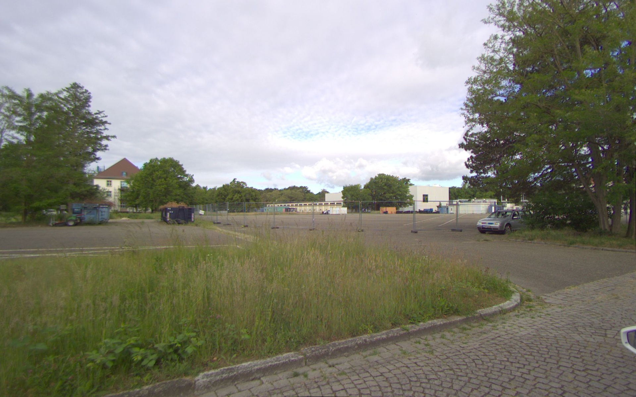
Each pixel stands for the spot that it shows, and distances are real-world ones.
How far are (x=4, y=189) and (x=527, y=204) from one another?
37795 millimetres

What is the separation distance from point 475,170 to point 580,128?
11347mm

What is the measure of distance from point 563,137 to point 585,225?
5413 millimetres

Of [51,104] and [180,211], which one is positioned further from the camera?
[180,211]

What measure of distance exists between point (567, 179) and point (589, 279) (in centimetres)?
1403

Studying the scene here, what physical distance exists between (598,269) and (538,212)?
11714 mm

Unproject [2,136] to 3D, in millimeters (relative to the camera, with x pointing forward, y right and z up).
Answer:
(24487, -23882, 4660)

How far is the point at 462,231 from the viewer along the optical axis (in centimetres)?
1967

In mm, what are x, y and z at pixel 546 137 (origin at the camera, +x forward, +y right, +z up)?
(13772, 9523, 2571)

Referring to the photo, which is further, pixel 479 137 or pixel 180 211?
pixel 180 211

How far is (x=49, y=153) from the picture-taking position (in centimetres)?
2315

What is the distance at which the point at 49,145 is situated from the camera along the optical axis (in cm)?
2390

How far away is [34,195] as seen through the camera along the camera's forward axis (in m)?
25.1

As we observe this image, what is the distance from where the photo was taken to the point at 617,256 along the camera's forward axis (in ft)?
33.8

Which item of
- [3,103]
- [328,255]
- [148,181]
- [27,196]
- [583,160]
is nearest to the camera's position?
[328,255]

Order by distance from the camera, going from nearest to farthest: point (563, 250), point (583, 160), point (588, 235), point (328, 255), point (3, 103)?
point (328, 255)
point (563, 250)
point (588, 235)
point (583, 160)
point (3, 103)

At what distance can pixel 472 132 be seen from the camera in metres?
21.1

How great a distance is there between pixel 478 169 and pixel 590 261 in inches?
631

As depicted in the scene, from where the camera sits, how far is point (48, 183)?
24.0 metres

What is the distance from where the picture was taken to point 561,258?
9739 millimetres

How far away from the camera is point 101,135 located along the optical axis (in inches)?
2996

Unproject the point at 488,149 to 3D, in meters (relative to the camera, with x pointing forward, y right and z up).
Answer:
(23.30, 12.04, 3.54)

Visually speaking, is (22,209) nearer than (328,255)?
No
